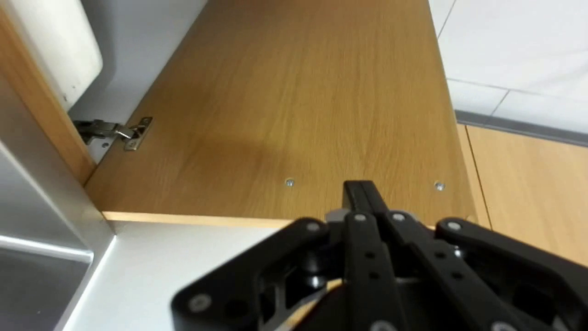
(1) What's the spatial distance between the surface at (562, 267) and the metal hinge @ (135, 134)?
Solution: Around 47.4 cm.
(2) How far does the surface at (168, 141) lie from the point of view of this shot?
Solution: 45.1 cm.
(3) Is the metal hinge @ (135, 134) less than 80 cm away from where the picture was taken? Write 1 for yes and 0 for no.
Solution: 1
